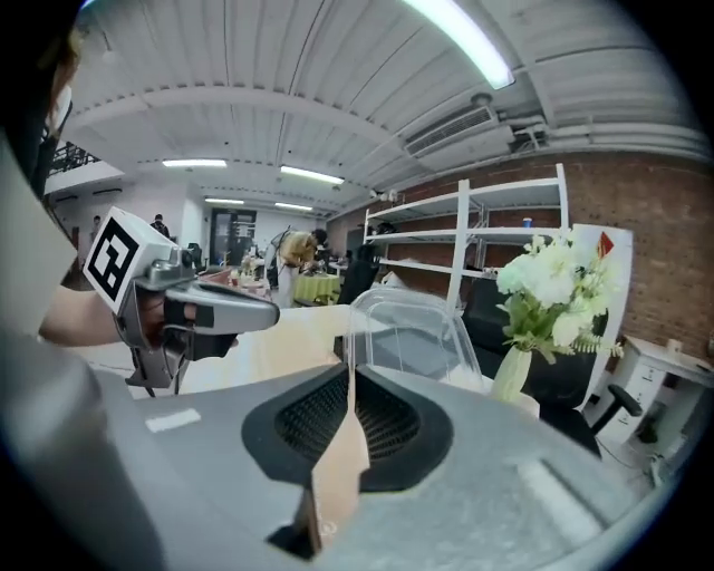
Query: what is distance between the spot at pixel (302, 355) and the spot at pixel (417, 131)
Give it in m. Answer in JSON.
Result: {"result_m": 2.85}
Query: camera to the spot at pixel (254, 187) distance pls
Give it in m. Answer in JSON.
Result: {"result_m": 4.15}
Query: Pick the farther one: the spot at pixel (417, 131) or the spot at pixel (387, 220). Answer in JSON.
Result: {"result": "spot at pixel (387, 220)"}
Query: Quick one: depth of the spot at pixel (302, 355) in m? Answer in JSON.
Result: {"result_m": 0.39}
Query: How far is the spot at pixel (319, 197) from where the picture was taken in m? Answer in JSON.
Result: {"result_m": 4.99}
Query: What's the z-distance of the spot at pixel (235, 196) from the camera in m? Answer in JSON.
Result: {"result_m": 4.32}
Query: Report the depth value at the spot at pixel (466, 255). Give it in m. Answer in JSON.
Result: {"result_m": 1.95}
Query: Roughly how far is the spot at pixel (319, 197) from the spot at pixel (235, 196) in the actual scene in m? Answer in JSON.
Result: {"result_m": 2.69}
